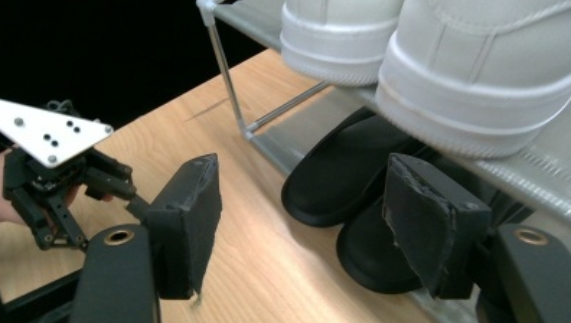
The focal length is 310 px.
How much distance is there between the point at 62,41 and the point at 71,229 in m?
0.72

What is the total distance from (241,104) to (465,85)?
1.367ft

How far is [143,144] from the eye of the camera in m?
0.48

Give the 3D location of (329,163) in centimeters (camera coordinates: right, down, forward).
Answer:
(5.1, 0.2, 36.7)

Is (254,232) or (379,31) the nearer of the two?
(379,31)

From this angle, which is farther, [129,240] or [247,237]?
[247,237]

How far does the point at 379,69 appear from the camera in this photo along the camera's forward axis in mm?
185

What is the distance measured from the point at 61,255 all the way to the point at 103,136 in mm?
212

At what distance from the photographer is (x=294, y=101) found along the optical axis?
1.618ft

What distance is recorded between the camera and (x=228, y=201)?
397 millimetres

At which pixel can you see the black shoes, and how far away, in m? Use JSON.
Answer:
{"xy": [348, 182], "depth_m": 0.347}

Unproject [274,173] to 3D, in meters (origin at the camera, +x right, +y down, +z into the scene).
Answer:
(-0.015, 0.016, 0.416)

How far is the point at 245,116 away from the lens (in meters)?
0.49

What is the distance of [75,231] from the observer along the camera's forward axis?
10.55 inches

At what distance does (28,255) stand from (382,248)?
423 millimetres

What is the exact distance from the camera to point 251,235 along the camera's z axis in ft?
1.19

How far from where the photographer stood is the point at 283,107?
0.49 meters

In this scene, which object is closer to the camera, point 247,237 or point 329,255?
point 329,255
